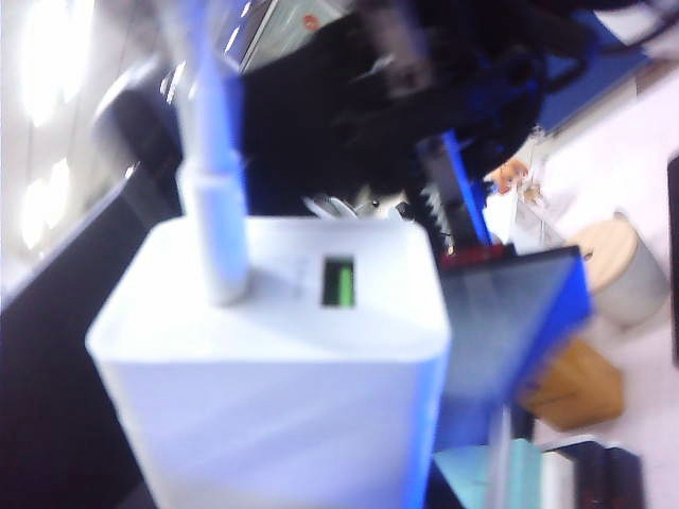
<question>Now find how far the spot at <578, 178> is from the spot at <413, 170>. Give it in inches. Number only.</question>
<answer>28.3</answer>
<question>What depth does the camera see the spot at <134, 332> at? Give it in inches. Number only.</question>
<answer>2.2</answer>
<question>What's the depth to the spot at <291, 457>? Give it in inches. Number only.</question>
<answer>2.5</answer>
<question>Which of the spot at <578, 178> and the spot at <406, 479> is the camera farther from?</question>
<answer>spot at <578, 178></answer>
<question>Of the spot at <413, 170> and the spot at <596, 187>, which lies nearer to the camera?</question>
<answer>spot at <413, 170></answer>
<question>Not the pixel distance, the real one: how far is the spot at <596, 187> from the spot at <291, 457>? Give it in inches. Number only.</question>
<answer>29.9</answer>
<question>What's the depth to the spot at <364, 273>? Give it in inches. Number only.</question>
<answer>2.4</answer>
